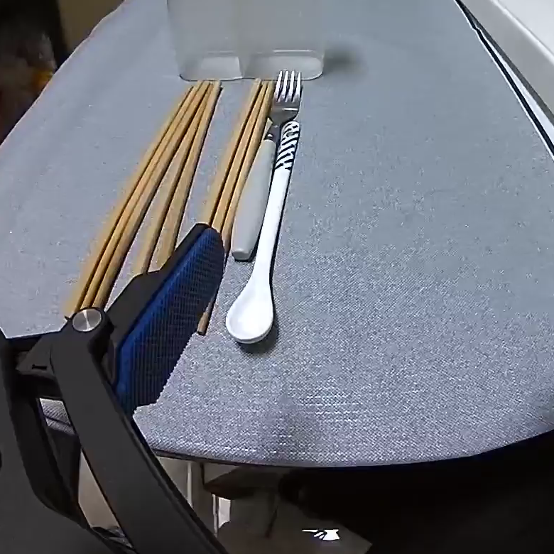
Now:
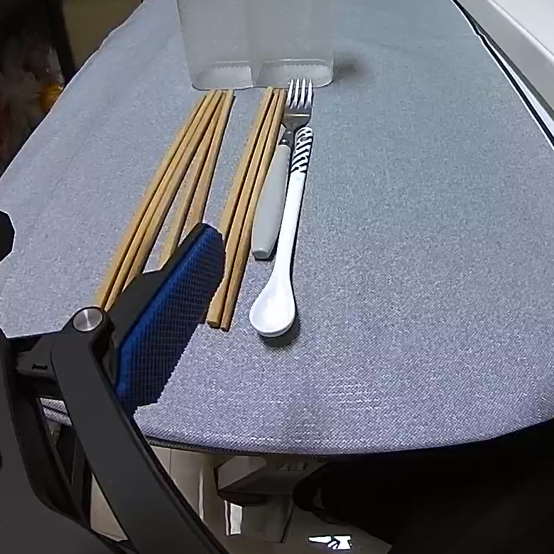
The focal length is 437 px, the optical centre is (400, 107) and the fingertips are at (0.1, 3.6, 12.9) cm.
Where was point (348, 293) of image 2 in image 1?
[330, 298]
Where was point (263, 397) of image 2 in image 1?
[238, 405]
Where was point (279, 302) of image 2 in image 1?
[257, 306]
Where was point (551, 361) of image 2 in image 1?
[539, 376]
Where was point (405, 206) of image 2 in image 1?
[393, 207]
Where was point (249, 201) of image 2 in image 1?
[231, 198]
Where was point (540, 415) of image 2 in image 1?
[526, 431]
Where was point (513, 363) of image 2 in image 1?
[500, 376]
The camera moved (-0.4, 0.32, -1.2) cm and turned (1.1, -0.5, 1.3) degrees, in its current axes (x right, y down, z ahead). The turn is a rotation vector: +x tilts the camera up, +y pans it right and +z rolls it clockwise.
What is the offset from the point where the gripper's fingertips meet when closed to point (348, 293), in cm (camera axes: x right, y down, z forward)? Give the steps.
Match in image 1: (330, 298)
Lens distortion: too large to triangulate
Depth ≈ 21.6 cm
Right of the camera ≈ -2.8 cm
Down from the camera ≈ 9.9 cm
From the fingertips = (right, down, depth) - fingertips = (-2.8, 9.9, 21.6) - (0.1, 3.6, 12.9) = (-2.9, 6.3, 8.7) cm
Would the fingertips close on that exact spot? no
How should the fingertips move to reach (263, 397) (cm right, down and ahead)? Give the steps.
Match in image 1: (238, 405)
Lens distortion: too large to triangulate
Depth ≈ 15.9 cm
Right of the camera ≈ -6.2 cm
Down from the camera ≈ 13.2 cm
From the fingertips = (right, down, depth) - fingertips = (-6.2, 13.2, 15.9) - (0.1, 3.6, 12.9) = (-6.3, 9.6, 3.0) cm
Would the fingertips close on that exact spot? no
